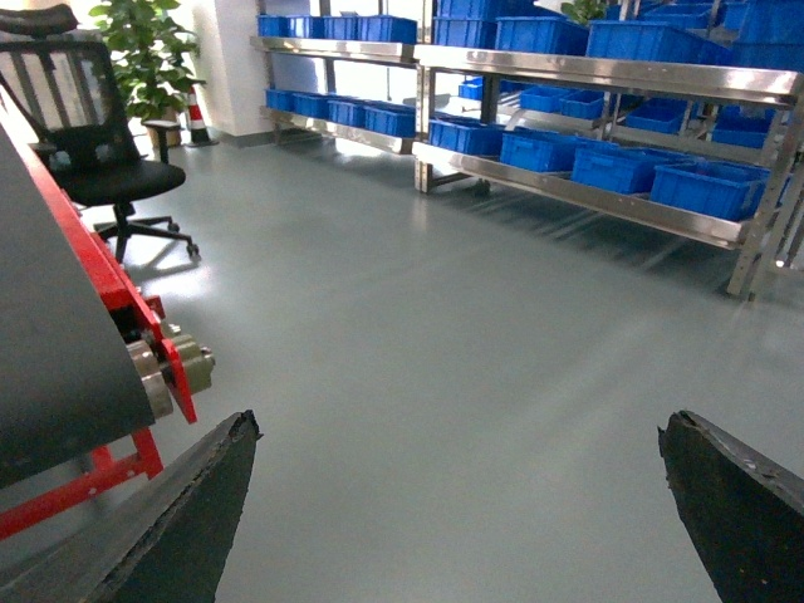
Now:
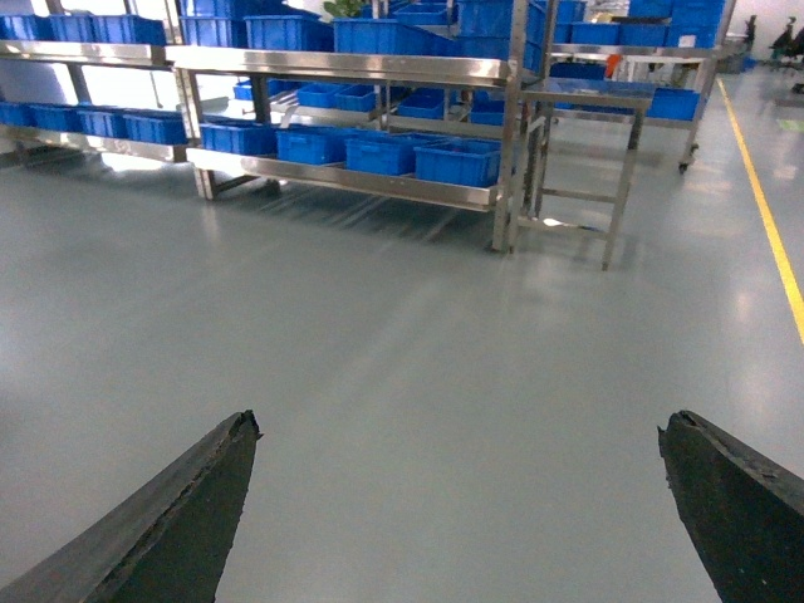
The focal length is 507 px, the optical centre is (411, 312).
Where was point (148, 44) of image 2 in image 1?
[401, 43]
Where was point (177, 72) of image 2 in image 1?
[420, 69]
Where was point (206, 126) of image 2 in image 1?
[436, 122]
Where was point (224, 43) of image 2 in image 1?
[471, 43]
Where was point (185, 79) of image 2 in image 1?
[425, 77]
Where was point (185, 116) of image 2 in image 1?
[418, 111]
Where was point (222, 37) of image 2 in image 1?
[471, 37]
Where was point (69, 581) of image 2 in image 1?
on the gripper
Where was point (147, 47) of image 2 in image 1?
[399, 45]
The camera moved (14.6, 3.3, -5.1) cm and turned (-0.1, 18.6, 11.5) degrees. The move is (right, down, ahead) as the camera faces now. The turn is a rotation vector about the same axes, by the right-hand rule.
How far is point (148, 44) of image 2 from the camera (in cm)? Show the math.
Same point in image 1: (401, 43)
Lens distortion: small
Corrected for the turn = (401, 43) rotated by (0.1, -18.6, -11.5) degrees = (170, 45)
Parallax in x = 170 − 148 = 22 px
Pixels from centre = 170 − 411 = -241 px
Depth = (focal length × move right − pixels from centre × move ahead) ÷ parallax = (507 × 14.6 − (-241) × (-5.1)) ÷ 22 = (7402.2 − 1229.1) ÷ 22 = 6173.1 ÷ 22 = 280.6 cm
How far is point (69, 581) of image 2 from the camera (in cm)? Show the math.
Same point in image 1: it moves with the camera, so can't triangulate
Estimated depth ≈ 6.0 cm
